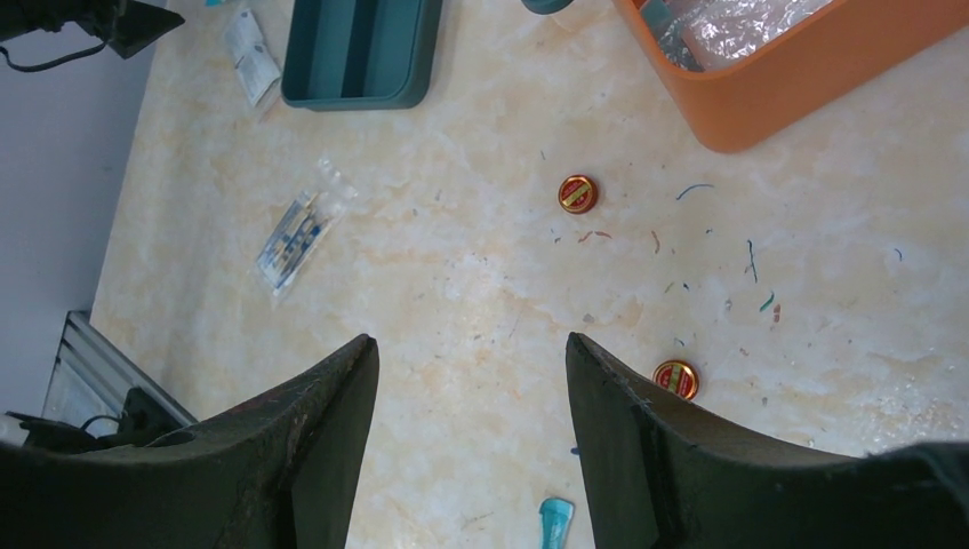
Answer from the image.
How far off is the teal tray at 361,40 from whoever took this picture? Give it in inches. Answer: 17.0 in
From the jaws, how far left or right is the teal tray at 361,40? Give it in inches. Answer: 4.1 in to the left
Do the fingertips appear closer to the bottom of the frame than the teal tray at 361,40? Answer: yes
